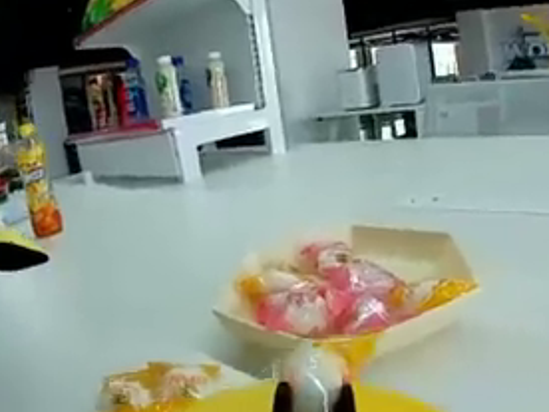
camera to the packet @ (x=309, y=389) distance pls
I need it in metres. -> 0.109 m
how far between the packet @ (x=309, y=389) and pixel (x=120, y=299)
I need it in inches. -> 14.7 in
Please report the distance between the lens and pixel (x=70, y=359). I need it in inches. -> 12.6 in
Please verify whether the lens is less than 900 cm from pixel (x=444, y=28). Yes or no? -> yes
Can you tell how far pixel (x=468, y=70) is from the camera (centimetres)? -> 608.8 cm
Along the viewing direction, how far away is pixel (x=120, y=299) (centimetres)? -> 43.3 cm
